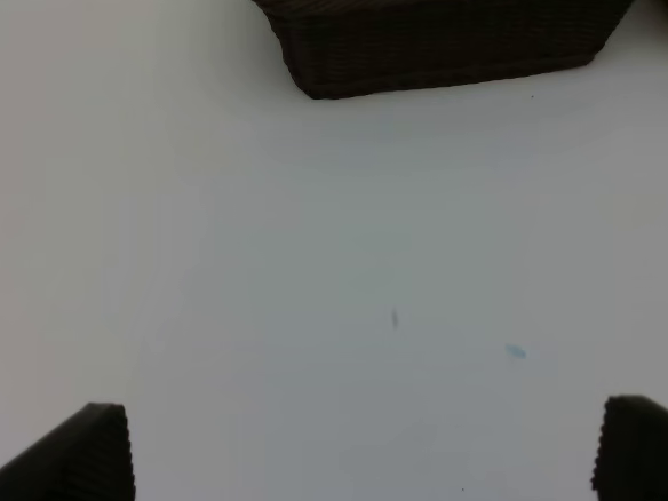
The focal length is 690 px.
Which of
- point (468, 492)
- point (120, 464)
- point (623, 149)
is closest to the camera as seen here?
point (120, 464)

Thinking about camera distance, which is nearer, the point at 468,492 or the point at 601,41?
the point at 468,492

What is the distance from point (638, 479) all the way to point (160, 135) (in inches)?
16.51

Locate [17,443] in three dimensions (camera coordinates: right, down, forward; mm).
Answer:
(-157, 96, 350)

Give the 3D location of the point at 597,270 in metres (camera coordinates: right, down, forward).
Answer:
(0.153, 0.012, 0.402)

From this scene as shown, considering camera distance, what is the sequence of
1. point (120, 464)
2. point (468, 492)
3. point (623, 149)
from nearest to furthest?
point (120, 464) → point (468, 492) → point (623, 149)

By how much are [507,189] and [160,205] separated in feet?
0.72

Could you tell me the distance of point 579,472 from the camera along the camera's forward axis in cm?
33.5

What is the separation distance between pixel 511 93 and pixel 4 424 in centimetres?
37.7

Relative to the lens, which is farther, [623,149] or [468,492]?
[623,149]

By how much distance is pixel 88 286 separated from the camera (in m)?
0.40

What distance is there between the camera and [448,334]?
0.38 meters

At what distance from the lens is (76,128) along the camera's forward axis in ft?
1.56

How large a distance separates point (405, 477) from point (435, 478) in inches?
0.56

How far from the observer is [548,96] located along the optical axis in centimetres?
48.7

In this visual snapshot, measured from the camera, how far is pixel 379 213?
430 millimetres

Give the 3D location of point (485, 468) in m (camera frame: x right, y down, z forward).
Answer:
(0.074, 0.106, 0.338)

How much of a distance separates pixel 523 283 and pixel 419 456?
121 mm

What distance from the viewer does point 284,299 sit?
1.299ft

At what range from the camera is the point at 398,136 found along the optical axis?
1.531ft

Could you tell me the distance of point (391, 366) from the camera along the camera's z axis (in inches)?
14.56

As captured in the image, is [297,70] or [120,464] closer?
[120,464]

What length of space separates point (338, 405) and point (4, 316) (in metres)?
0.19
